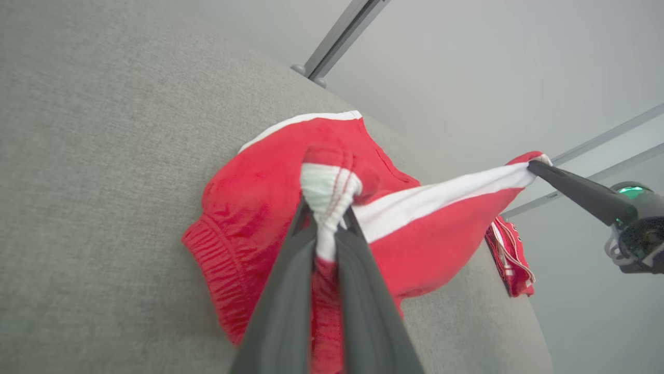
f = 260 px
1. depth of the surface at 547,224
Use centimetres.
Somewhere near 108.5 centimetres.
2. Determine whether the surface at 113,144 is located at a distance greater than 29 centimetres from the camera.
No
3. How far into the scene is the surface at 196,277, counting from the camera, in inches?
5.8 inches or so.
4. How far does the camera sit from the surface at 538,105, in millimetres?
Estimated at 802 millimetres.
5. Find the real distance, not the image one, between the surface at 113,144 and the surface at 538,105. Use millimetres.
Straight line: 1062 millimetres.
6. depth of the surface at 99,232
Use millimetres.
The depth is 128 millimetres.
